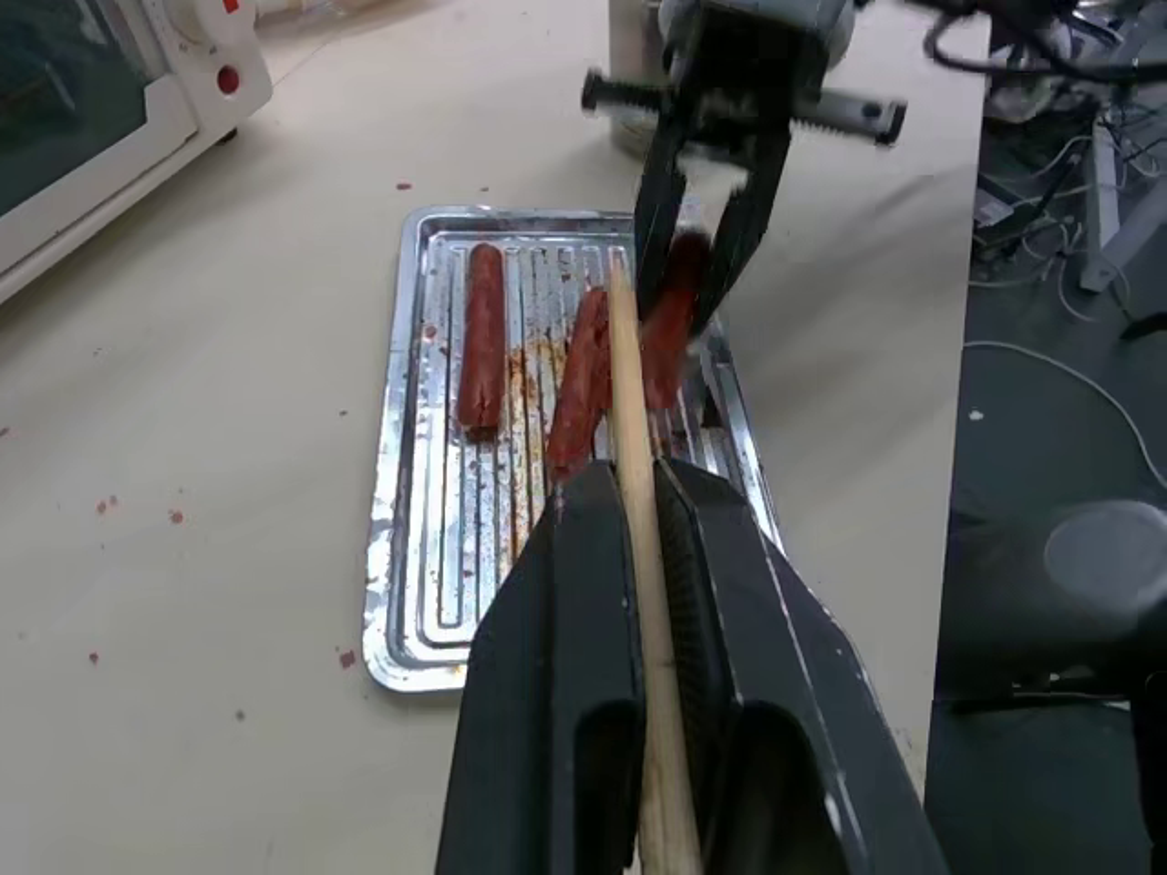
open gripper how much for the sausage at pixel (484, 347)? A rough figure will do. Roughly 2 cm.
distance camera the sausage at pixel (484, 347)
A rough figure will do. Roughly 29 cm.
